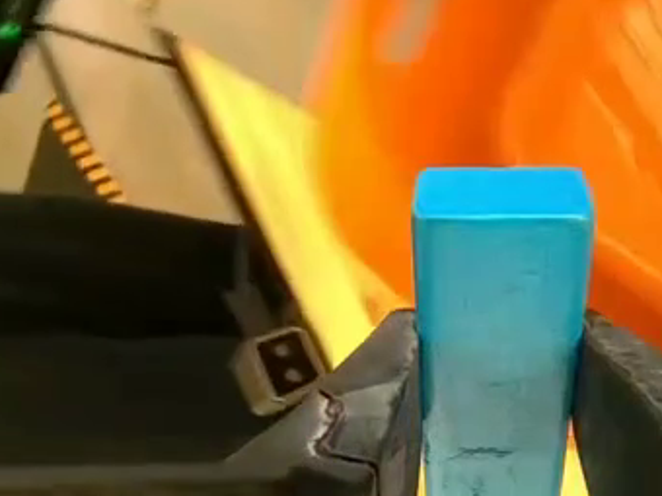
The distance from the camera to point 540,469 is 4.2 in.
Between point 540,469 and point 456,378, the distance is 1.0 in.
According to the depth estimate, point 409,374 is 3.2 in from the camera.
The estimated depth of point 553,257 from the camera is 3.4 in.
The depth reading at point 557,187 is 3.5 in.
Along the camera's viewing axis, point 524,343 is 3.7 in out.
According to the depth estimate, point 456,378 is 3.9 in from the camera.
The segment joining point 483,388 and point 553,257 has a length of 1.0 in.
